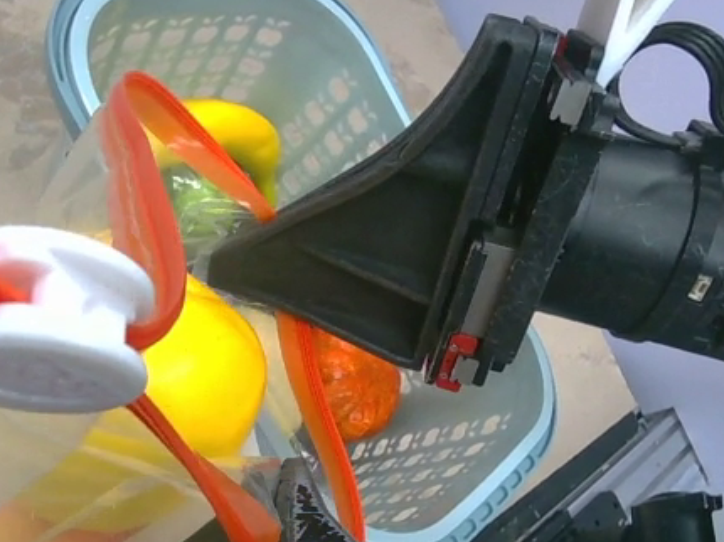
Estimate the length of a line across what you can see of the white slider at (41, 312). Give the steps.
True size ~ 2.5 cm
Endpoints: (31, 409), (50, 230)
Size in pixels = sqrt((50 - 31)**2 + (409 - 230)**2) = 180 px
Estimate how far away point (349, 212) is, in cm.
19.9
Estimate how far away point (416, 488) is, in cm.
34.1
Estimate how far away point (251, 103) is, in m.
0.413
